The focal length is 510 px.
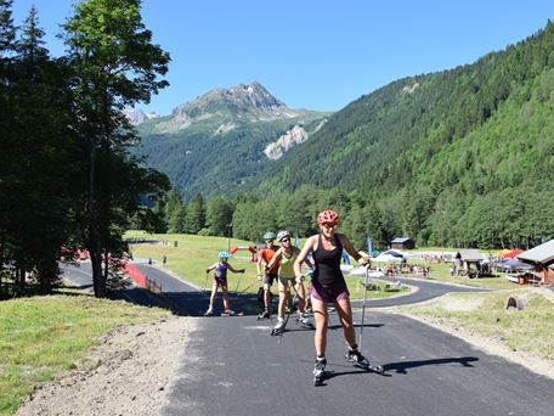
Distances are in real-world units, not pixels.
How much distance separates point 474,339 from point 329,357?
4376mm

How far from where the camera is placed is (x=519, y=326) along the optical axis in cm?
1433

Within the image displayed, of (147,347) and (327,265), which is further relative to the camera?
(147,347)

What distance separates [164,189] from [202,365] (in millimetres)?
21371

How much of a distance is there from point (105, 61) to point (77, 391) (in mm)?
23057

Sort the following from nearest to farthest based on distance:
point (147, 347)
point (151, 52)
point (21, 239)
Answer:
point (147, 347) < point (21, 239) < point (151, 52)

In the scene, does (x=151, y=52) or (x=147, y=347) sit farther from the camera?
(x=151, y=52)

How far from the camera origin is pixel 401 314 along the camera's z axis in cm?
1736

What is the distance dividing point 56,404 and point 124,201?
74.2 feet

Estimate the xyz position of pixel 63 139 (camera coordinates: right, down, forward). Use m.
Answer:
(-10.87, -3.51, 26.57)

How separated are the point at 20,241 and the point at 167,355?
16400 mm

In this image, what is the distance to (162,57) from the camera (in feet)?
96.4

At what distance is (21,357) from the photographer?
10909 millimetres

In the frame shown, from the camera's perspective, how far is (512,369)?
9817 millimetres

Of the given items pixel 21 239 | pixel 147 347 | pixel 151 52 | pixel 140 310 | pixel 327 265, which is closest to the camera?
pixel 327 265

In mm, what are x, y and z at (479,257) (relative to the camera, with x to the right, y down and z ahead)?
(29809, 7244, 74938)

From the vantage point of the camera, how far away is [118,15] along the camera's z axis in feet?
90.4

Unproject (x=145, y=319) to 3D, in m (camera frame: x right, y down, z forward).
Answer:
(-4.17, 3.52, 16.43)

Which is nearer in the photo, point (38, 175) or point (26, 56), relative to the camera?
point (38, 175)

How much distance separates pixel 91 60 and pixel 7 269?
458 inches

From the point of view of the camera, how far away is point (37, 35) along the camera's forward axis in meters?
35.8

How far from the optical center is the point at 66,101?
28337 mm

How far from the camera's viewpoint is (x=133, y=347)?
1205 cm
